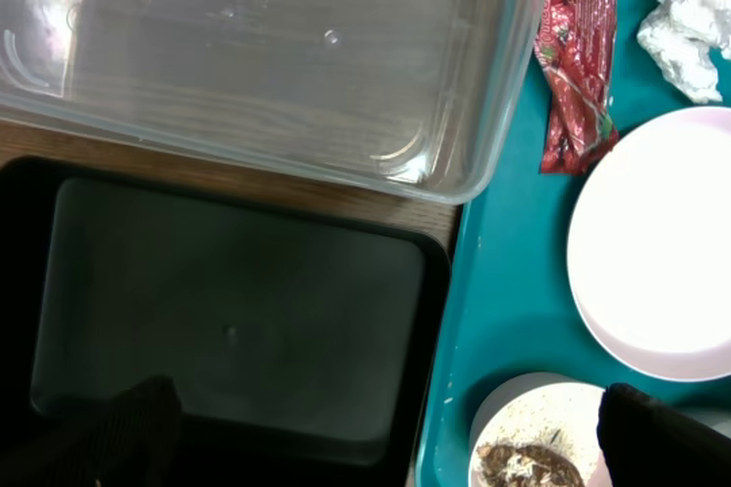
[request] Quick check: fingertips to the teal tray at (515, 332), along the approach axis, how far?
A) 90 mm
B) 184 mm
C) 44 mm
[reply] B) 184 mm
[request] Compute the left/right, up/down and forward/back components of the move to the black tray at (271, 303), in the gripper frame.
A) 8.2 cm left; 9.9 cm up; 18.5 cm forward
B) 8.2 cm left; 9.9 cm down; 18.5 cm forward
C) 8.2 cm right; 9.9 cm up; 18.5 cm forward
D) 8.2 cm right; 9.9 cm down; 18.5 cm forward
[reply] B) 8.2 cm left; 9.9 cm down; 18.5 cm forward
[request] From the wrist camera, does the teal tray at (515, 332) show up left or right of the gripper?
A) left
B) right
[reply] B) right
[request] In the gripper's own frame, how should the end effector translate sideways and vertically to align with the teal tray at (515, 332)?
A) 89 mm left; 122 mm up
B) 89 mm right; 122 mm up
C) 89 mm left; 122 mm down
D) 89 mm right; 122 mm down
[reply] D) 89 mm right; 122 mm down
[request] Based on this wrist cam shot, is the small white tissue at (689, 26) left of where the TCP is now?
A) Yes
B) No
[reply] B) No
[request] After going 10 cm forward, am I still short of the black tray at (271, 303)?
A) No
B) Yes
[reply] B) Yes
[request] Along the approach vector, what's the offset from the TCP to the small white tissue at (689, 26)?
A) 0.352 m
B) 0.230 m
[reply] B) 0.230 m
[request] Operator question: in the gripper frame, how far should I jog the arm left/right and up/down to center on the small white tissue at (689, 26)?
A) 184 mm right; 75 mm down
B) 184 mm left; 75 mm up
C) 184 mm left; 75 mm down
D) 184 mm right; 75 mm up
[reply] D) 184 mm right; 75 mm up
